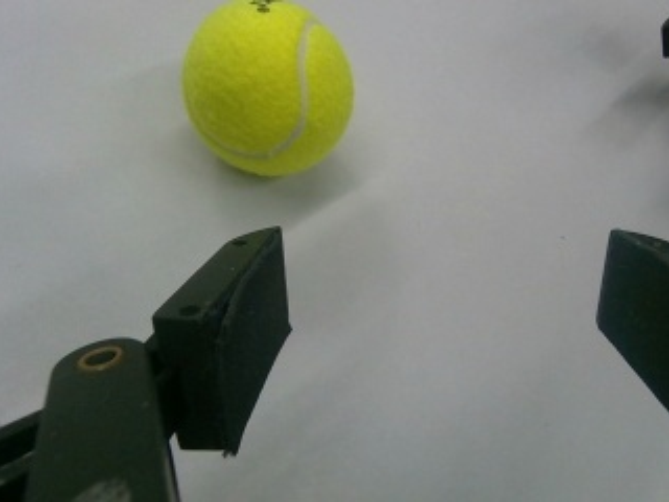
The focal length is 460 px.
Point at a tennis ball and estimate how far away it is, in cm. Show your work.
Location: (266, 70)
Edges: (182, 87), (352, 87)
Apparent span = 352 - 182 = 170 px
Physical span ≈ 6.0 cm
Distance from the camera = focal length · physical span / apparent span = 460 · 6.0 / 170 = 16.2 cm
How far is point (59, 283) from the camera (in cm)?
15.8
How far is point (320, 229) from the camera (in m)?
0.199
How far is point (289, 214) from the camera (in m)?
0.197
